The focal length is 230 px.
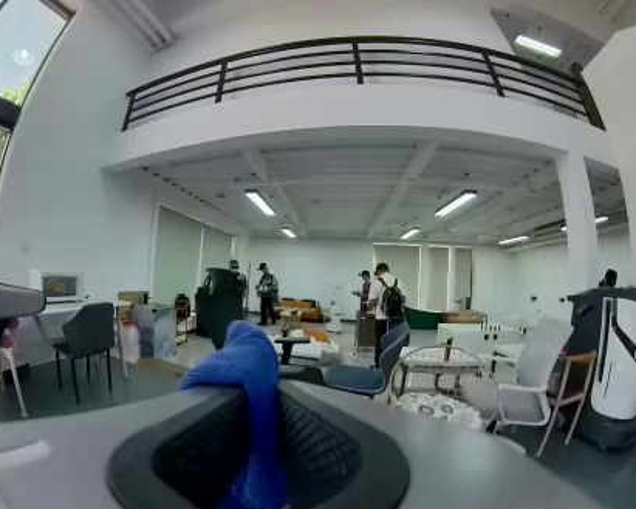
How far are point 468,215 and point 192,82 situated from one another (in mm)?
5385

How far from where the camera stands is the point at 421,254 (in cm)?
577.1

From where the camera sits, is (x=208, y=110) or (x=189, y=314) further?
(x=189, y=314)

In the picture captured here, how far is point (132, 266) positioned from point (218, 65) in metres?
3.075

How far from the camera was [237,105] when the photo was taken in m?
2.005

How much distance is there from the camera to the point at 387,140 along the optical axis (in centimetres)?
251.2

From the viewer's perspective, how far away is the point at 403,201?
4.412m

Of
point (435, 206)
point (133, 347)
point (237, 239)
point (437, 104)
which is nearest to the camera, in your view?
point (437, 104)

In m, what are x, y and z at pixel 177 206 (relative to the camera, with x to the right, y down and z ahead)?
(-2.552, -0.933, 3.770)

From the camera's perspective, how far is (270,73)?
218.9cm

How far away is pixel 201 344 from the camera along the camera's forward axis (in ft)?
12.230

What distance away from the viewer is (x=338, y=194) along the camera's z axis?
4174 mm

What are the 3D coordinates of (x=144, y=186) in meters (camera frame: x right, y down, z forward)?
(-2.648, -1.130, 2.961)

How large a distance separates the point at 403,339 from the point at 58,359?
255.4 cm

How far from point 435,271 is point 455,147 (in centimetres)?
373.8

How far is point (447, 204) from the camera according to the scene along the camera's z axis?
3.540m

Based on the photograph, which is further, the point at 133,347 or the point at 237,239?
the point at 237,239

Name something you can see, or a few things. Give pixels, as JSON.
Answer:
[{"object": "soft blue cloth", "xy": [232, 370]}]
